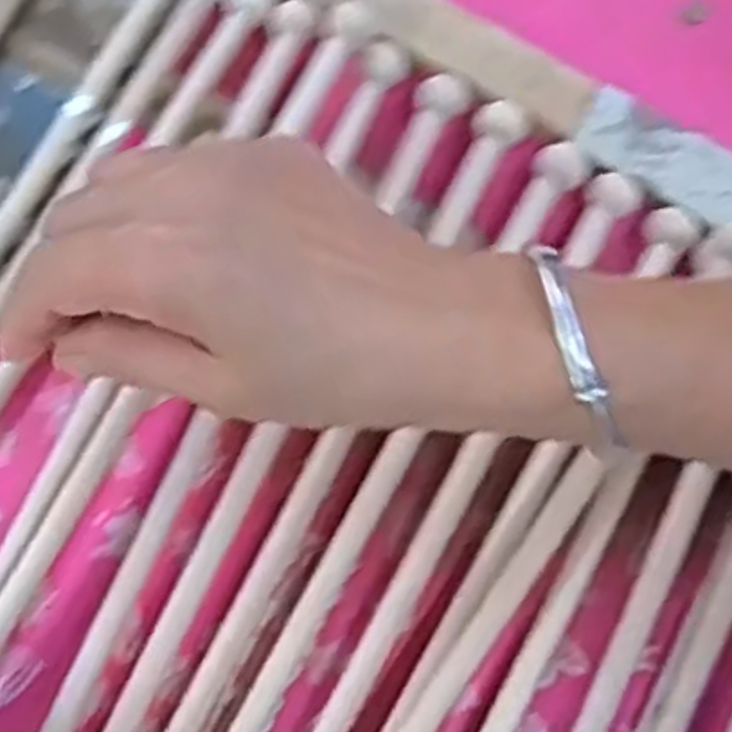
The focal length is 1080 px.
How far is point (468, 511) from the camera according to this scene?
41.1cm

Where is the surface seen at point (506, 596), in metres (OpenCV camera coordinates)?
(0.051, 0.084, 0.407)

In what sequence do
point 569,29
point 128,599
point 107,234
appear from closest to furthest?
point 107,234 < point 128,599 < point 569,29

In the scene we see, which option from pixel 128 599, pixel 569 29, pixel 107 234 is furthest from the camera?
pixel 569 29

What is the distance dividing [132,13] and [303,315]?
21.8cm

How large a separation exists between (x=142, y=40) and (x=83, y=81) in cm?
3.0

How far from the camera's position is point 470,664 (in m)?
0.41

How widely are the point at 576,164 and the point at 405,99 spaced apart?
2.90 inches

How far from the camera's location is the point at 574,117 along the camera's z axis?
17.22 inches

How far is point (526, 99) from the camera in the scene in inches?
17.28

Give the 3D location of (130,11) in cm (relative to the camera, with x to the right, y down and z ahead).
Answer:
(-9.8, -14.7, 43.7)

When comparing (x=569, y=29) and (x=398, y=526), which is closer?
(x=398, y=526)

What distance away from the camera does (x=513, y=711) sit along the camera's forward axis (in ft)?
1.32

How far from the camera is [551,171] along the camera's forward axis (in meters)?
0.43

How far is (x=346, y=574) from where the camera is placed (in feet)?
1.35

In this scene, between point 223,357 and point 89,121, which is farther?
point 89,121

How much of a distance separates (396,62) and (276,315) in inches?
7.41

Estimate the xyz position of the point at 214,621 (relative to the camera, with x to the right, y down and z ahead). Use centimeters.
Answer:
(-5.6, 9.4, 40.7)

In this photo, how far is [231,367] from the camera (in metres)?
0.29

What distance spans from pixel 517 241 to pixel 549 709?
0.575 feet

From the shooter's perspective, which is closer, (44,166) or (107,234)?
(107,234)

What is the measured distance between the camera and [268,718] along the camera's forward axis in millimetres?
404

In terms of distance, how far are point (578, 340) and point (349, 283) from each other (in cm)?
6.2
